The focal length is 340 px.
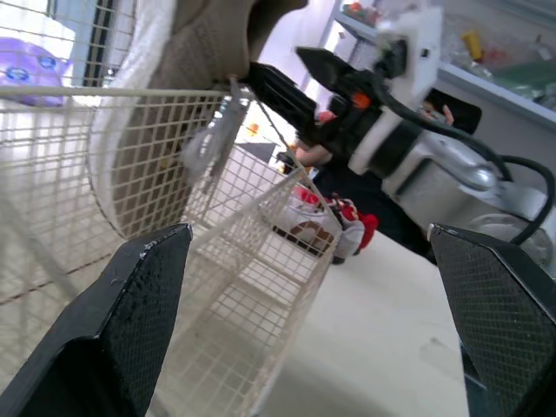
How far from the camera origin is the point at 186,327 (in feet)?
0.912

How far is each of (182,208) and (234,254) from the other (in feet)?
0.217

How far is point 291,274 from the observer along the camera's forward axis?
1.365ft

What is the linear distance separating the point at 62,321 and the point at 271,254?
38.2 centimetres

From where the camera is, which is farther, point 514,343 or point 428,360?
point 428,360

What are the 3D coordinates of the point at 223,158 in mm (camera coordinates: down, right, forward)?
(-40, -45, 276)

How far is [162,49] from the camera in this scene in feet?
0.686

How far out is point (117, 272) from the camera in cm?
6.6

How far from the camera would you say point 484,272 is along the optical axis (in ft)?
0.244

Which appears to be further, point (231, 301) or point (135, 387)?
point (231, 301)

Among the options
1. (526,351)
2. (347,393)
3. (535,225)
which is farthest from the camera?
(347,393)

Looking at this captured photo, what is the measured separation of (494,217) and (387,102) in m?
0.105

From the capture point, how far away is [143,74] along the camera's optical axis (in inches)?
8.30

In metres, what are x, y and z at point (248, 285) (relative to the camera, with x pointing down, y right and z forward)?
(0.083, -0.034, 0.364)

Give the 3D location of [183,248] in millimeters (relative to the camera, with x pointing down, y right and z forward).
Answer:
(11, -27, 94)

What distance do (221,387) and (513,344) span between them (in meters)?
0.232

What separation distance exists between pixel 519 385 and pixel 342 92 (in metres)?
0.223

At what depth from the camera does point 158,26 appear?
20.9 cm

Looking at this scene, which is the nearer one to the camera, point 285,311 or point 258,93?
point 258,93

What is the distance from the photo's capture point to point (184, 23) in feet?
0.683

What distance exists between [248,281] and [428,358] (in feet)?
0.774

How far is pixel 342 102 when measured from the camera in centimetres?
25.0

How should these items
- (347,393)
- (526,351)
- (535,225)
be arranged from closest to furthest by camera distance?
1. (526,351)
2. (535,225)
3. (347,393)
